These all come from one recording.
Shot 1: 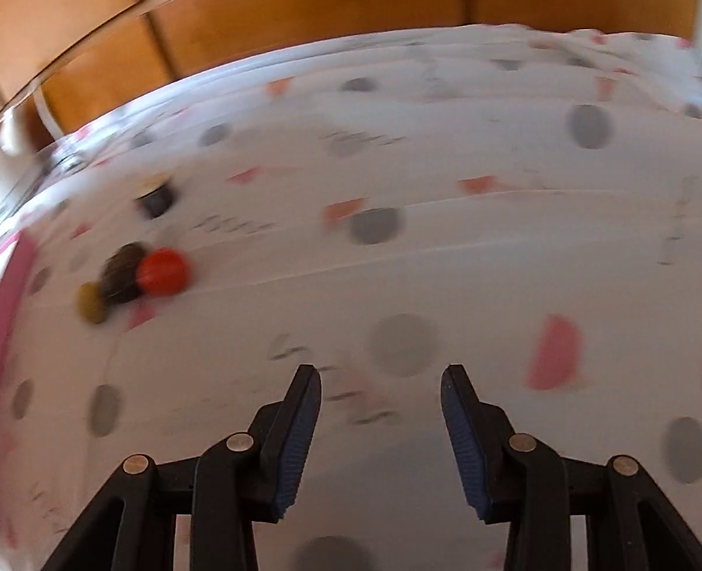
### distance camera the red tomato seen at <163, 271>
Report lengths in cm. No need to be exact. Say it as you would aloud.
nineteen centimetres

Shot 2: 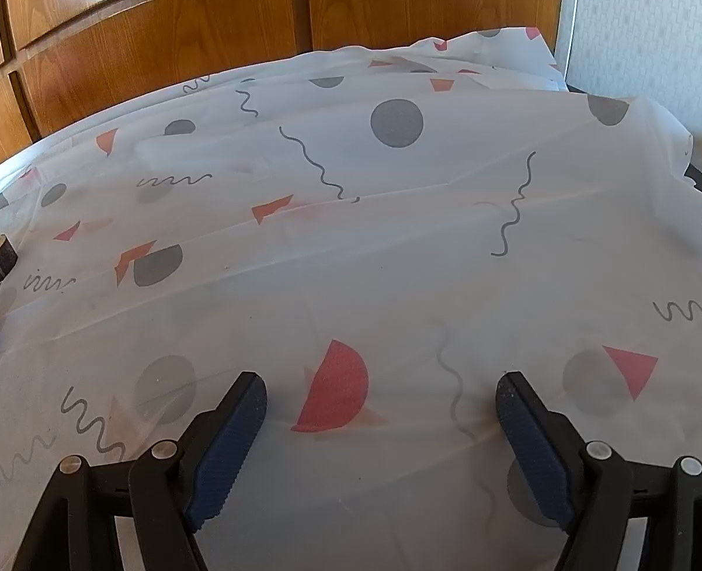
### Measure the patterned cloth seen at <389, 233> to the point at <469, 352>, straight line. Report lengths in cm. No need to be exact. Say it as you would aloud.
seven centimetres

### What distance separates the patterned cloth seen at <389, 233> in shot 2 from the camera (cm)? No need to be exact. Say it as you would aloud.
seventeen centimetres

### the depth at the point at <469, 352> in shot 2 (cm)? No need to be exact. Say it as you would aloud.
twelve centimetres

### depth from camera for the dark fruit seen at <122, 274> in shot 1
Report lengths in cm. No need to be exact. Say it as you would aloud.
nineteen centimetres

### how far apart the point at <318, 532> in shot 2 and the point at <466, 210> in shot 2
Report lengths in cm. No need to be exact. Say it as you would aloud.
sixteen centimetres

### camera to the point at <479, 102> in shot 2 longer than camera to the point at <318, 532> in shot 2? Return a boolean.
true

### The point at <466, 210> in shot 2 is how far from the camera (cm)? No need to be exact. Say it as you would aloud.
eighteen centimetres

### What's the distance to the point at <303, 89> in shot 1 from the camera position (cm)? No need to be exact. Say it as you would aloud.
twenty-eight centimetres

